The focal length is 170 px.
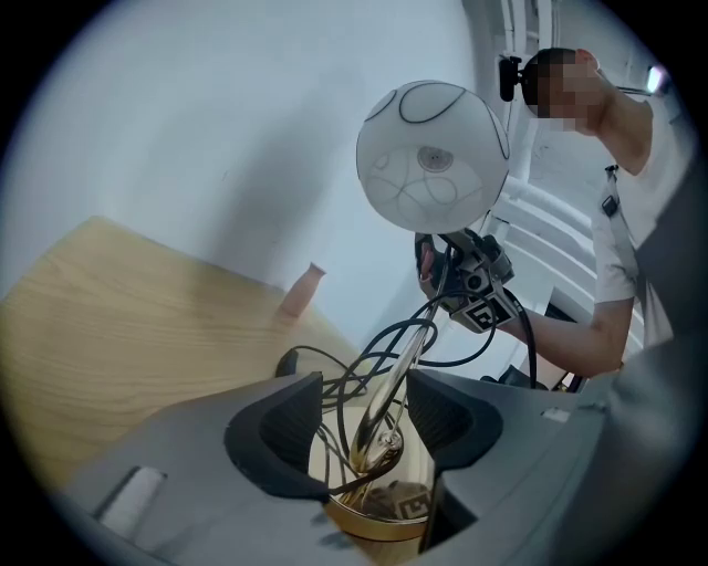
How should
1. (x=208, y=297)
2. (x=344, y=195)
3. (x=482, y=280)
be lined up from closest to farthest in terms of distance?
(x=482, y=280)
(x=208, y=297)
(x=344, y=195)

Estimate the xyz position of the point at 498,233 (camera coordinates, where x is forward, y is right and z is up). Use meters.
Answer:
(1.035, 1.103, 0.384)

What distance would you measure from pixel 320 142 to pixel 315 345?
48.7 cm

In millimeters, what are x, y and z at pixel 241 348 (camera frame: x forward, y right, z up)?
(196, -158, -91)

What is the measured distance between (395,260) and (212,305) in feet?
3.184

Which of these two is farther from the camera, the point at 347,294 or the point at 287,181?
the point at 347,294

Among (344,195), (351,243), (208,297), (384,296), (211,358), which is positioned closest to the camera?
(211,358)

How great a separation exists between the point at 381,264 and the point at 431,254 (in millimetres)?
719

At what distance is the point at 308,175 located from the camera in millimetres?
371

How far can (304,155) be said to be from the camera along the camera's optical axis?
334 mm

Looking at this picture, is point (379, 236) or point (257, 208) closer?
point (257, 208)

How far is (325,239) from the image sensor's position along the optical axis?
533 mm

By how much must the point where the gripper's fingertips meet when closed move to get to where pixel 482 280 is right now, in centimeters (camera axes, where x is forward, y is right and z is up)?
(7.1, 15.2, 5.7)

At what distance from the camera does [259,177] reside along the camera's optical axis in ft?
0.960

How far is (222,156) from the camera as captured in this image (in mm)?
217

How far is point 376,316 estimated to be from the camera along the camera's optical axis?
1.308 meters

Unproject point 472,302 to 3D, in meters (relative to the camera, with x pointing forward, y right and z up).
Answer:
(0.188, 0.150, -0.024)

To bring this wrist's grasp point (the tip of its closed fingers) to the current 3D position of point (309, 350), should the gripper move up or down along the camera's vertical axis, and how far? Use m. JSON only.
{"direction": "down", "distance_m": 0.081}

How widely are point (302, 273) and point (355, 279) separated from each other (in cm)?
31.7

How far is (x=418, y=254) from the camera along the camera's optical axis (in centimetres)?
22.6

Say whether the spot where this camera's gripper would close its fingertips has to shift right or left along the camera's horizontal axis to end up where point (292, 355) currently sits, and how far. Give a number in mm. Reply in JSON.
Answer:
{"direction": "left", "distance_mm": 112}

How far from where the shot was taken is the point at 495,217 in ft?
3.487

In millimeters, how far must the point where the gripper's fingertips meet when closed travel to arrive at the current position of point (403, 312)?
1318

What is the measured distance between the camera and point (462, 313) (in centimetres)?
20.3

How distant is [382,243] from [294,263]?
0.476 metres

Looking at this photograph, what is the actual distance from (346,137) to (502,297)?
1.698 ft

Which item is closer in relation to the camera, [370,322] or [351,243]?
[351,243]
